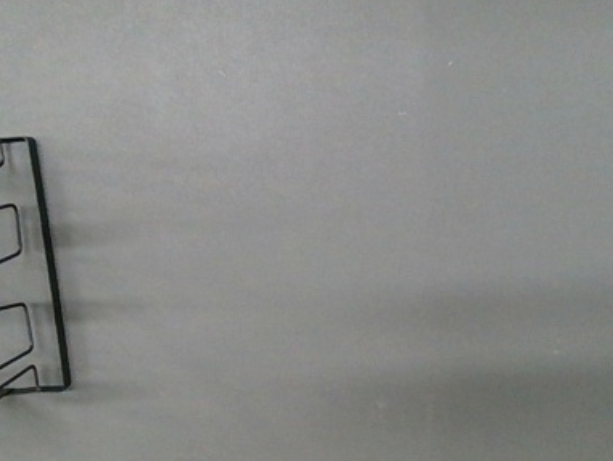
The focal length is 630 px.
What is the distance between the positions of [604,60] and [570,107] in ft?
0.136

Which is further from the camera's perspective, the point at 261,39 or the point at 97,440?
the point at 97,440

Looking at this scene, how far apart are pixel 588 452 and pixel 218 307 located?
13.89 inches

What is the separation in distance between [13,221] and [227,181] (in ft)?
0.630

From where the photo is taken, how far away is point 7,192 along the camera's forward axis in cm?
53.8

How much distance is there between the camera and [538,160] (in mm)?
512

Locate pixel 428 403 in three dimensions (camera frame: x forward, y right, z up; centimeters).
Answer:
(54.0, 10.8, -15.3)

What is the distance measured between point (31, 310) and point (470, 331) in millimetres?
388

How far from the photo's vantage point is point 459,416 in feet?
1.772

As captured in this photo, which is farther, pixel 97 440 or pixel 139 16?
pixel 97 440

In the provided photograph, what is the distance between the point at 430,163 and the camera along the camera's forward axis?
0.517 metres

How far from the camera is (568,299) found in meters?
0.524

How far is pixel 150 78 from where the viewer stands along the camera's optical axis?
0.521m

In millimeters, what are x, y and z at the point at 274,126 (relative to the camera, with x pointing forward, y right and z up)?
(520, -26, 83)

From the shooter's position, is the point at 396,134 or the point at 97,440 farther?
the point at 97,440

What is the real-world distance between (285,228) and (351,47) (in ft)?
0.500

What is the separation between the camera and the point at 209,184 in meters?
0.528

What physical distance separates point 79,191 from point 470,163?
32.7cm

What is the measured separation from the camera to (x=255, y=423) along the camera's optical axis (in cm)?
55.1

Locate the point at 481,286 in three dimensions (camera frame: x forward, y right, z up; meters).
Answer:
(0.526, 0.148, -0.047)

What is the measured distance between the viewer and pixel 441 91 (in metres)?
0.510
